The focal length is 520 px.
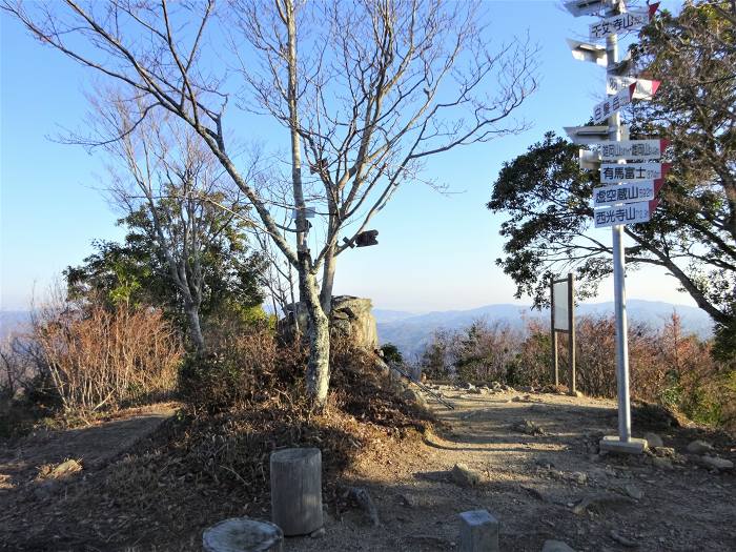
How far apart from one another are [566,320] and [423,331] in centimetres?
1042

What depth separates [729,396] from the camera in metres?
8.60

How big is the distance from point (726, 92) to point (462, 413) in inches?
255

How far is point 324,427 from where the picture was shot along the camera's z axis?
480cm

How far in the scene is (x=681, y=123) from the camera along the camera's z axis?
9.28m

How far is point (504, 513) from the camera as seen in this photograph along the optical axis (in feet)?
12.7

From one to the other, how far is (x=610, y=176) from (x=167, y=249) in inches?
503

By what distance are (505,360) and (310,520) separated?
10.9 meters

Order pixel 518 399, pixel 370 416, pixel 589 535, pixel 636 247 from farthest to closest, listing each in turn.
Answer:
pixel 636 247 → pixel 518 399 → pixel 370 416 → pixel 589 535

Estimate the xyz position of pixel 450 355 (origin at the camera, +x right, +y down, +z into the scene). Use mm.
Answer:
(2333, 2258, 14641)

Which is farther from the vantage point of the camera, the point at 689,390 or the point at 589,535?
the point at 689,390

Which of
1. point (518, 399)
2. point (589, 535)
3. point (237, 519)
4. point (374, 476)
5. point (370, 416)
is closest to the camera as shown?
point (237, 519)

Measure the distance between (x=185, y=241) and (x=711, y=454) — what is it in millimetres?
13545

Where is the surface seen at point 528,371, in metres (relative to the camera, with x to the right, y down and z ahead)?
(3.86, 2.31, 12.48)

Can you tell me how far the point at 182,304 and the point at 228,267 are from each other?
2.00m

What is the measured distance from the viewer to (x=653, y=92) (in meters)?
4.98

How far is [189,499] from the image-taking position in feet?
13.2

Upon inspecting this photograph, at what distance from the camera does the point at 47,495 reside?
4441 millimetres

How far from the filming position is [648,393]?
943cm

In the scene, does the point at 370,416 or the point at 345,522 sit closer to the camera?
the point at 345,522

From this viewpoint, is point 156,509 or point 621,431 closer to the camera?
point 156,509

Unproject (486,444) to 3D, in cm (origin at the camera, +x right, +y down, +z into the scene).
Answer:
(126, 179, 552)

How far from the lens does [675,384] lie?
966cm
